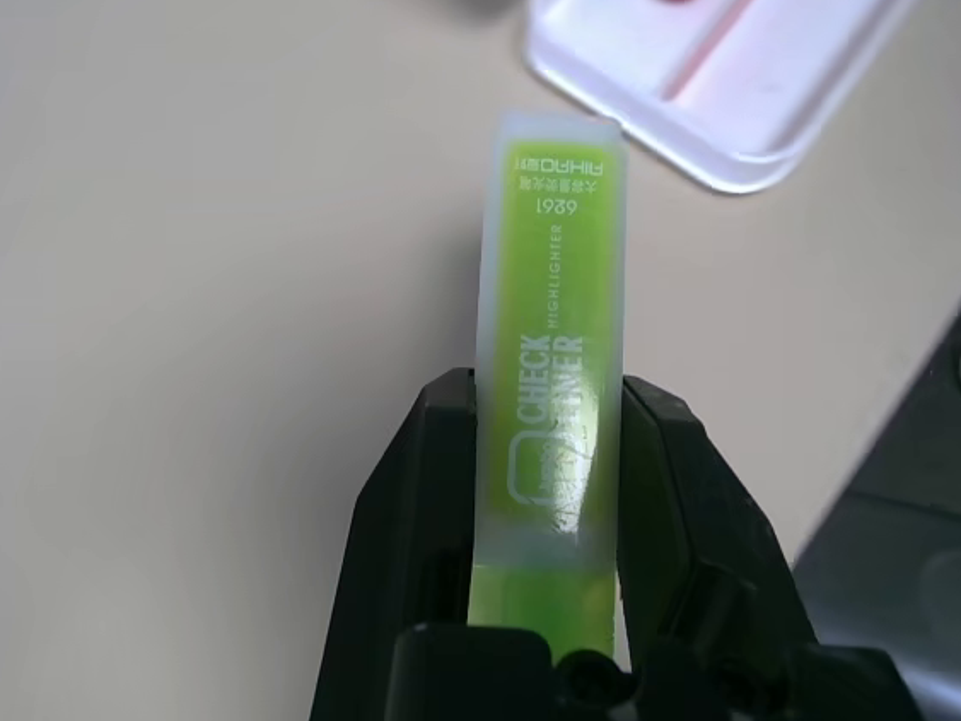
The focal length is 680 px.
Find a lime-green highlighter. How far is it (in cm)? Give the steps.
Pixel: (548, 371)
Endpoints: (477, 384), (620, 389)
Apparent size = √((620 - 477)² + (389 - 384)²) = 143 px
Real size ≈ 2.3 cm
Distance = focal length × real size / apparent size = 680 × 2.3 / 143 = 10.9 cm
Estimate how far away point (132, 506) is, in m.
0.163
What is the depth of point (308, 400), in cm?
17.1
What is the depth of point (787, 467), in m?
0.169
